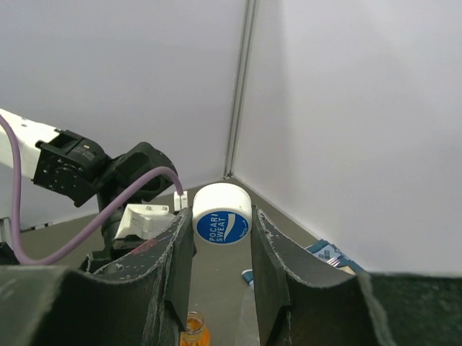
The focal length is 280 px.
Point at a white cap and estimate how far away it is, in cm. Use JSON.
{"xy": [221, 205], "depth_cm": 12.4}
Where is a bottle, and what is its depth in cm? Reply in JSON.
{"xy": [196, 335], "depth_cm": 42.9}
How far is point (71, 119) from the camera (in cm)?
73.0
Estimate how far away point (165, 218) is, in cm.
30.3
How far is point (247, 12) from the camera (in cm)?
88.2
